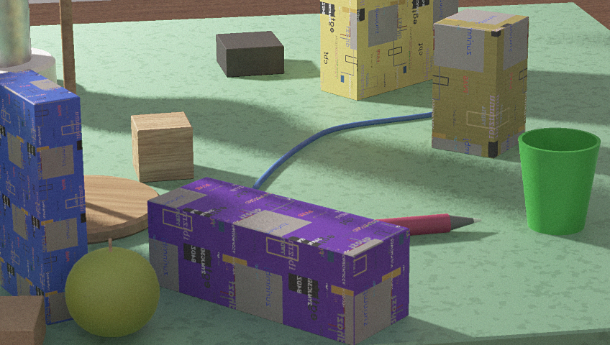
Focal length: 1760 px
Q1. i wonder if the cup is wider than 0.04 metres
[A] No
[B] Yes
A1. [B] Yes

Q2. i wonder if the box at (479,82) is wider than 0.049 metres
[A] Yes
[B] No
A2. [A] Yes

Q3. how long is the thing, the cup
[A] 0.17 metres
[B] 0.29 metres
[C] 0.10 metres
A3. [C] 0.10 metres

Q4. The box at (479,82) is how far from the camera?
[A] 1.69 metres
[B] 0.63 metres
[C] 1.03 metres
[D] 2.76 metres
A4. [A] 1.69 metres

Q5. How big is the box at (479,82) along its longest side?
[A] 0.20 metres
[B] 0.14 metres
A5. [B] 0.14 metres

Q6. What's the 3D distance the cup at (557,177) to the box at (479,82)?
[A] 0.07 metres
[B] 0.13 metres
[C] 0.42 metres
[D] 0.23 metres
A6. [D] 0.23 metres

